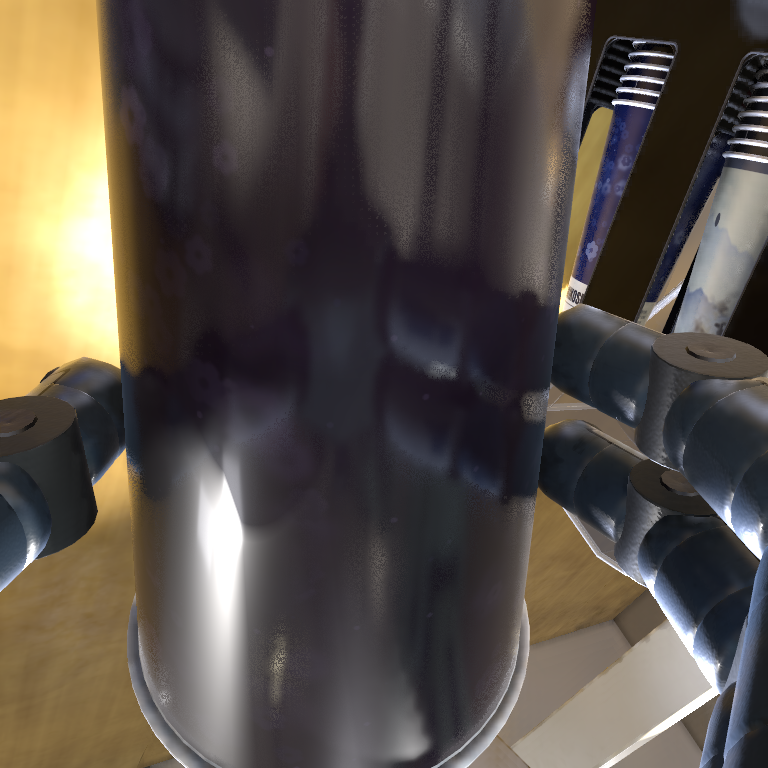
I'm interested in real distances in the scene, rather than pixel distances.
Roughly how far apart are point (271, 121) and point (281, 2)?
0.034ft

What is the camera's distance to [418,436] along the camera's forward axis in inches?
3.40

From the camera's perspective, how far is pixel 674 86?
1.360 feet

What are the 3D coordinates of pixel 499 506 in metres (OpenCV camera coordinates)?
(0.017, 0.018, 0.102)

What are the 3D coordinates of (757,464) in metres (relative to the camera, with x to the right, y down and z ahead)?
(0.043, 0.009, 0.081)

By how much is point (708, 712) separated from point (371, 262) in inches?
92.91

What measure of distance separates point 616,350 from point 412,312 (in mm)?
45

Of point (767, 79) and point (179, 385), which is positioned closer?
point (179, 385)

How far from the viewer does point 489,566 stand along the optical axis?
0.350 feet

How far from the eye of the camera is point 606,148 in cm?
48.1

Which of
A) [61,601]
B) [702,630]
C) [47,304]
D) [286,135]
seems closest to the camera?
[286,135]

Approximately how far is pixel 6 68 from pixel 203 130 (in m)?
0.45

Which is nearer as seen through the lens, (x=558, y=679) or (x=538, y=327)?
(x=538, y=327)

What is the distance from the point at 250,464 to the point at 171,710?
63mm

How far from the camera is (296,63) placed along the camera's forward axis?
6.5 cm

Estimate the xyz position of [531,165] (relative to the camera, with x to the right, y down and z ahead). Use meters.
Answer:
(0.016, -0.024, 0.078)

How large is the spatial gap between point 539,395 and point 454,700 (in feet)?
0.18

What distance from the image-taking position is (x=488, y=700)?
0.13m

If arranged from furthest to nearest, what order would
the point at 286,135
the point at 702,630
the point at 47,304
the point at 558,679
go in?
the point at 558,679 > the point at 47,304 > the point at 702,630 > the point at 286,135

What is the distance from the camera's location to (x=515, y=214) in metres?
0.08

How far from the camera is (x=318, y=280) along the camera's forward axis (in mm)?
75

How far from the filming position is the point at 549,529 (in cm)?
142.2

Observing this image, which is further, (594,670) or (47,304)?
(594,670)
